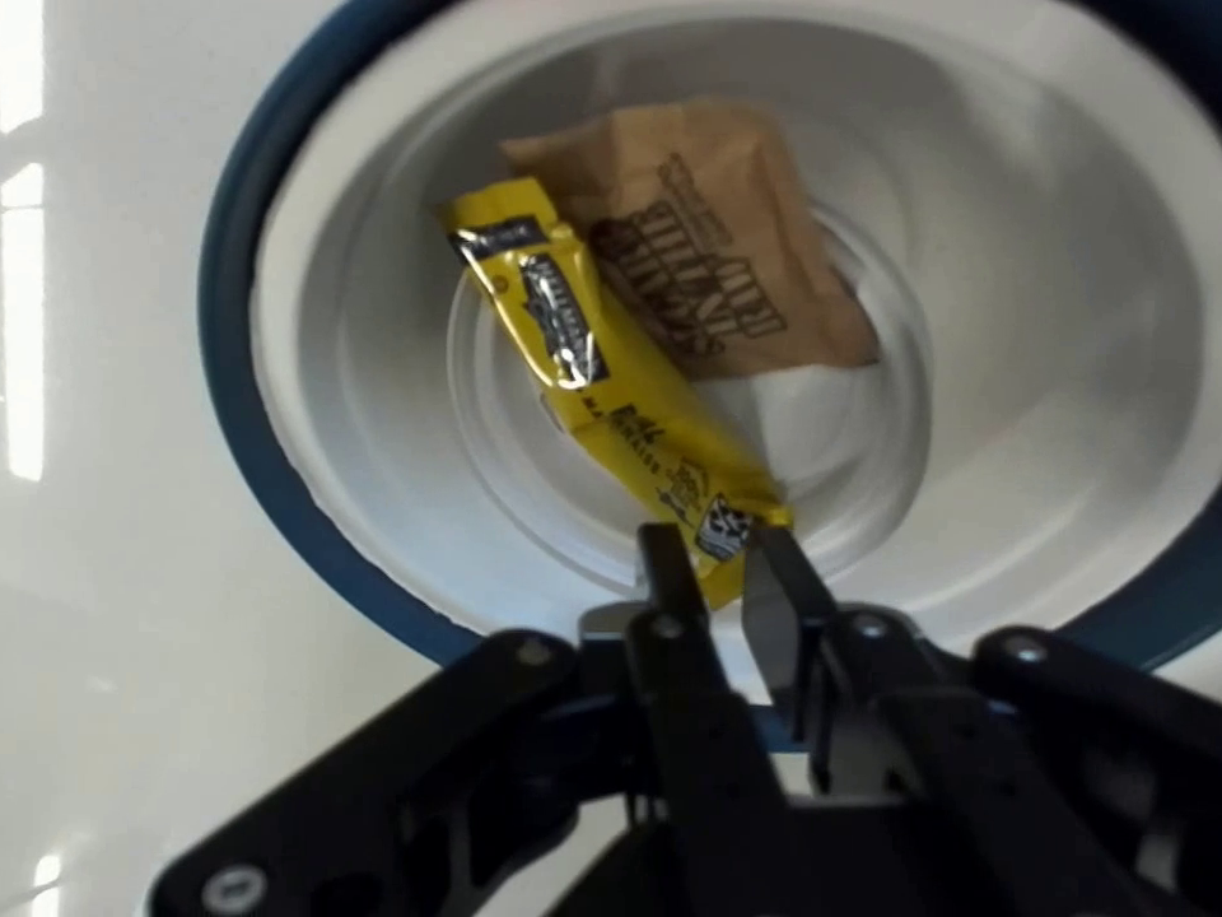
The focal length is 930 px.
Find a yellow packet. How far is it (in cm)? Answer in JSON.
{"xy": [611, 381], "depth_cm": 15.8}
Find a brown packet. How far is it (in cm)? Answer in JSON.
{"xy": [718, 242], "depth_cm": 13.7}
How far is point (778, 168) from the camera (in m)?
0.12
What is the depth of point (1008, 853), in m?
0.08
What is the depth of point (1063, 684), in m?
0.11
